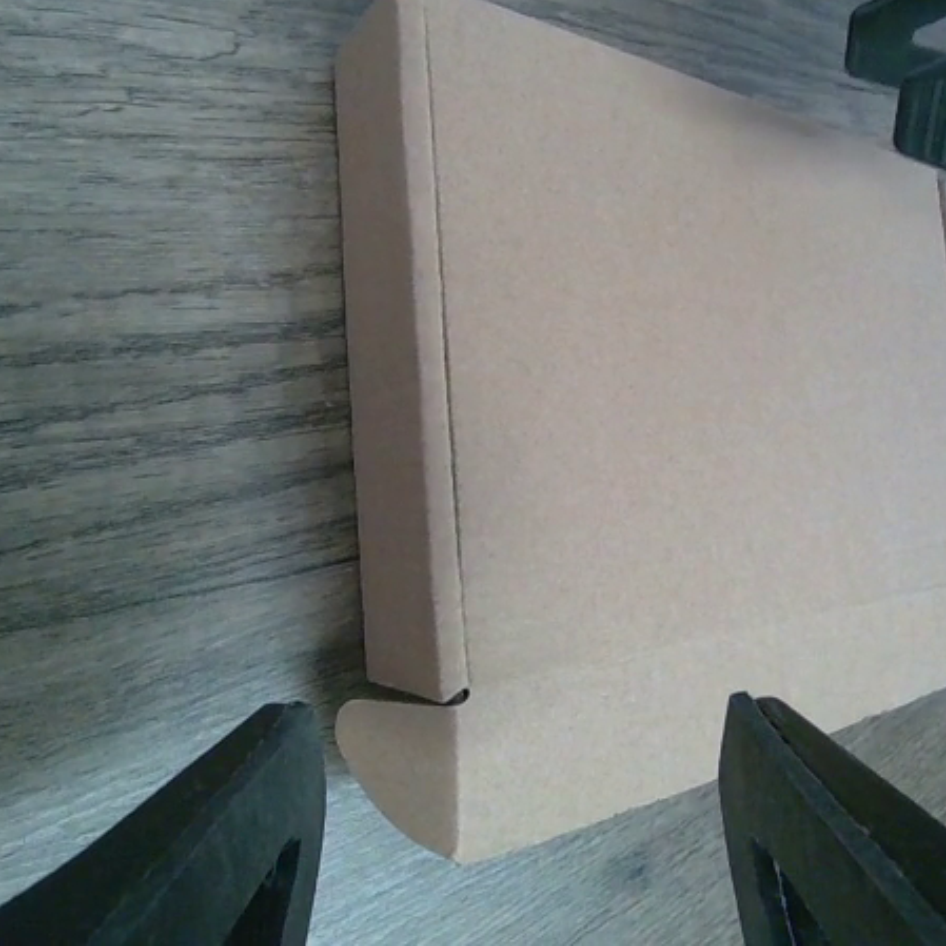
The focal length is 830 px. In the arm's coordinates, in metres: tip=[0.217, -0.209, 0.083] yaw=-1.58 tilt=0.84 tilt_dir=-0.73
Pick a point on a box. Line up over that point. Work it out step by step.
Box: pixel (666, 439)
Spot straight below the gripper: (286, 683)
Gap right in the image ≈ 0.069 m
Gap up in the image ≈ 0.048 m
Image right, in the arm's axes = (cos(yaw), sin(yaw)) = (cos(-1.58), sin(-1.58)) = (-0.009, -1.000)
Image up, in the arm's axes = (-sin(yaw), cos(yaw)) = (1.000, -0.009)
Move = gap right × image right + gap up × image up = 0.069 × (-0.009, -1.000) + 0.048 × (1.000, -0.009) = (0.047, -0.069) m
New position = tip + move = (0.217, -0.209) + (0.047, -0.069) = (0.264, -0.278) m
Length of the move = √(0.047² + (-0.069)²) = 0.083 m
Lined up before the move (within 0.02 m)? 0.083 ≥ 0.02, so no
